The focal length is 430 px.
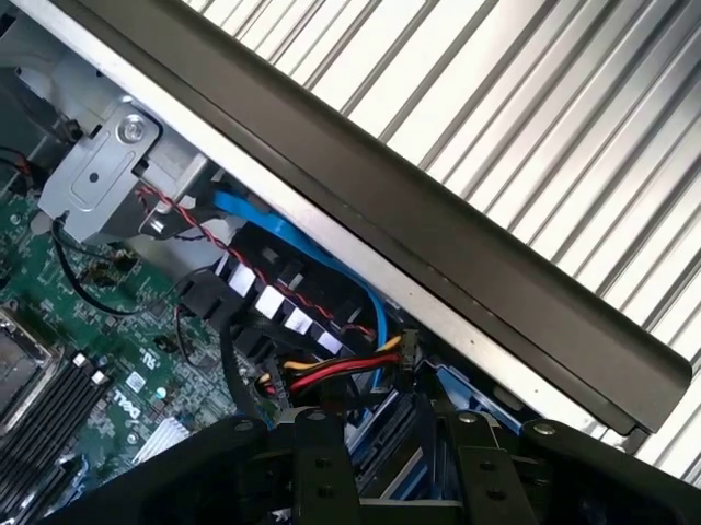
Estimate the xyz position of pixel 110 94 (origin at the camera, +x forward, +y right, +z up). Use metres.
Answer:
(0.264, -0.149, 0.107)

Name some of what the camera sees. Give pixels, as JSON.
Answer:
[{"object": "blue flat cable", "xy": [297, 246]}]

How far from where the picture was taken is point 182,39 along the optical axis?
18.3cm

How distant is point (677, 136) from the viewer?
321 millimetres

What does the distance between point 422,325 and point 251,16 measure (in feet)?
1.10

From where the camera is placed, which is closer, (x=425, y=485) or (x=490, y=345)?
(x=490, y=345)

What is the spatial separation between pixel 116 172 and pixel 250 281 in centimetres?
10.7

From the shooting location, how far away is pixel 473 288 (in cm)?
15.7

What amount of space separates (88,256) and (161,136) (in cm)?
14.6

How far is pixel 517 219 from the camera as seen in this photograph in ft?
1.08

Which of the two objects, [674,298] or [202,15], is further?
[674,298]

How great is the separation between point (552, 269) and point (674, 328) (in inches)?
8.67

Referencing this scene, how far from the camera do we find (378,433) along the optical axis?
179 millimetres

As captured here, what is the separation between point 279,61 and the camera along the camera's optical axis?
36.5 centimetres

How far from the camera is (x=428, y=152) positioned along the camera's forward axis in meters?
0.34

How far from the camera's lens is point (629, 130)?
0.33 meters

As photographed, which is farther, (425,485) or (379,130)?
(379,130)

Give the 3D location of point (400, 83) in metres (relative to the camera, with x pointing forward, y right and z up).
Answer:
(0.350, 0.041, 0.150)
